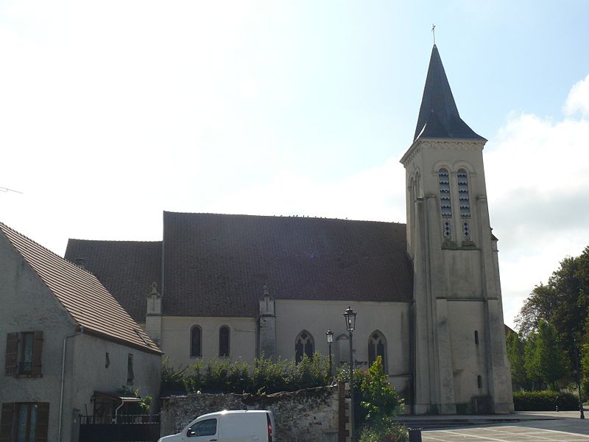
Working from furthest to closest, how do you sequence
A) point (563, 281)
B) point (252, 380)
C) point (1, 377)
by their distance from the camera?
point (563, 281) → point (252, 380) → point (1, 377)

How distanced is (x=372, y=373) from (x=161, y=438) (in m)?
9.47

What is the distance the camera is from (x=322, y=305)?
130 ft

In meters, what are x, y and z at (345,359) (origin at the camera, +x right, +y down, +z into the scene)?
(2.98, 8.04, 38.53)

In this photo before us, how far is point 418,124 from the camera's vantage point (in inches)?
1788

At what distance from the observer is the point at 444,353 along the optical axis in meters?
38.4

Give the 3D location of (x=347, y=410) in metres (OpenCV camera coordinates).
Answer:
(1.68, 6.06, 21.12)

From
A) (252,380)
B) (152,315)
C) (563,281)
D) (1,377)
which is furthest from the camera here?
(563,281)

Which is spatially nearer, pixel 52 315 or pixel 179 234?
pixel 52 315

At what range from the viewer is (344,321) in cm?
3925

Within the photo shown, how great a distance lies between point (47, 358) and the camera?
19812 mm

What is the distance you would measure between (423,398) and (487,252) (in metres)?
9.77

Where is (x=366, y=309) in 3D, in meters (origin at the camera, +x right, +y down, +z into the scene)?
(4.35, 5.33, 40.09)

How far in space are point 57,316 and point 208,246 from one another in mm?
21307

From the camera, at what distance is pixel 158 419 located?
834 inches

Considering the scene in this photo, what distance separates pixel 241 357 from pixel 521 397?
21058 mm

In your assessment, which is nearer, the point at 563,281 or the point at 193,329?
the point at 193,329

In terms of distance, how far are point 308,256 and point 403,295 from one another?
640 centimetres

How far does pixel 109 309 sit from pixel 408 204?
24.3m

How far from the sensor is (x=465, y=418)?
34.2 metres

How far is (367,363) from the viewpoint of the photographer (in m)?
39.3

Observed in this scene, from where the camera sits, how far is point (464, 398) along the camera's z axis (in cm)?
3878

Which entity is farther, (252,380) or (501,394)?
(501,394)
